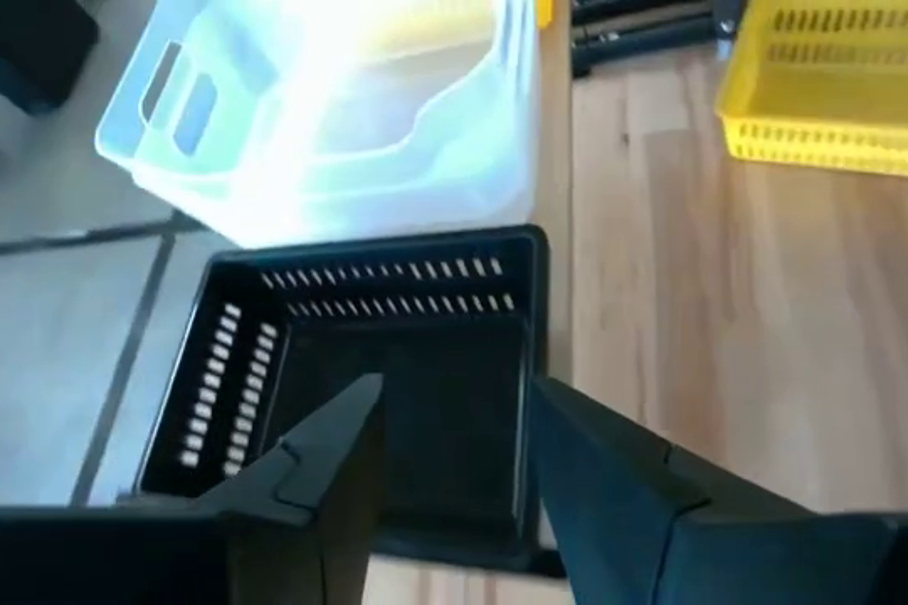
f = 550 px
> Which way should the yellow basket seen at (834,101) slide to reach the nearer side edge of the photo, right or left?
Right.
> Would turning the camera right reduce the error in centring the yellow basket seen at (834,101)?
Yes.
